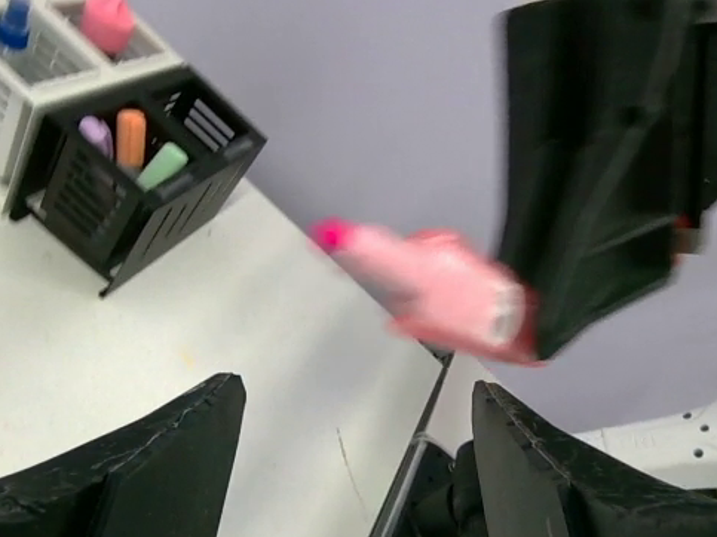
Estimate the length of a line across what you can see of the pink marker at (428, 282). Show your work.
Real span ≈ 2.5 cm
Opposite edges: (414, 335), (443, 232)
Span in the image = √((443 − 414)² + (335 − 232)²) = 107 px
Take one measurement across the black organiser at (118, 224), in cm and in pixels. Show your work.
Real span ≈ 20.9 cm
Opposite edges: (61, 240), (206, 83)
Span in the image = √((206 − 61)² + (240 − 83)²) = 214 px
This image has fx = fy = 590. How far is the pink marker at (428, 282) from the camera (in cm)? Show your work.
Depth = focal length × real span ÷ span in the image = 590 × 2.5 ÷ 107 = 13.8 cm
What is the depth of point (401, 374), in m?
0.746
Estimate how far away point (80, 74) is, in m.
0.479
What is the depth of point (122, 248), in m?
0.519
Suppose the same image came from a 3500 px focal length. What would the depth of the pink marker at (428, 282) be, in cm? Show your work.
Depth = focal length × real span ÷ span in the image = 3500 × 2.5 ÷ 107 = 81.8 cm
